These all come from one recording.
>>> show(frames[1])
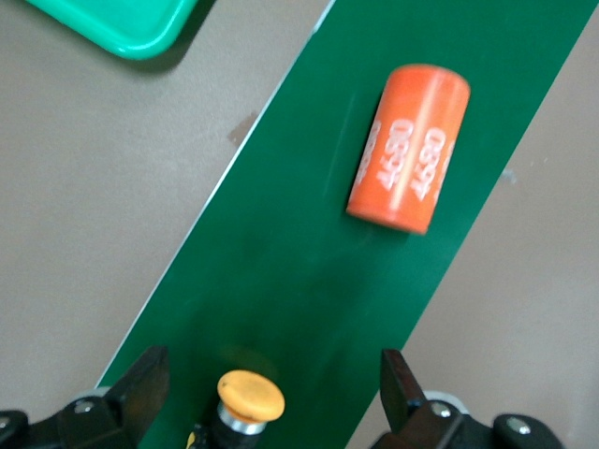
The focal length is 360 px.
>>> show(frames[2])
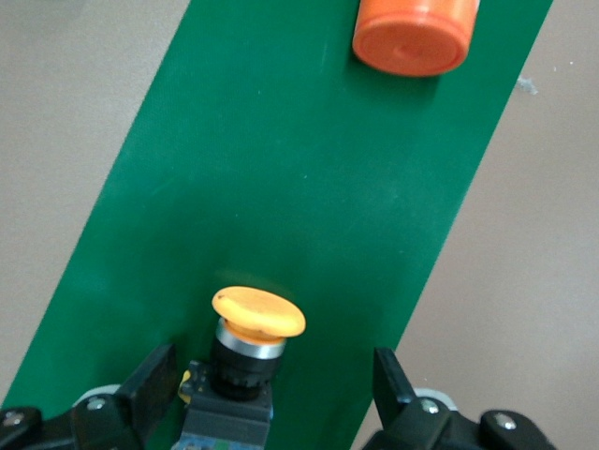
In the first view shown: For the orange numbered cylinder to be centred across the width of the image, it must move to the left.
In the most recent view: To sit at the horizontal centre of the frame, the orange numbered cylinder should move left.
